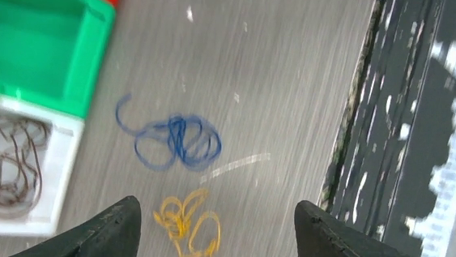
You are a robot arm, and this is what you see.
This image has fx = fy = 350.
- If you pull the glossy green plastic bin at column 1, row 32 toward the centre of the photo, on which side of it are you, right or left?
- Right
- Poking the glossy green plastic bin at column 1, row 32 so it moves away from the image's vertical centre line: right or left side?
- Right
